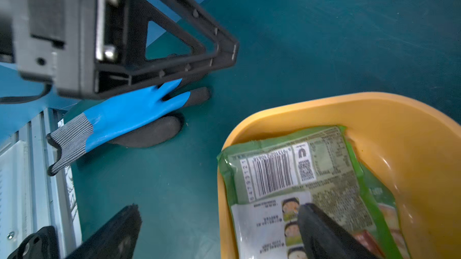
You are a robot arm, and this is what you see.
[INFO] fingers closest to the packet @ column 281, row 173 or the yellow tray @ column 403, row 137: packet
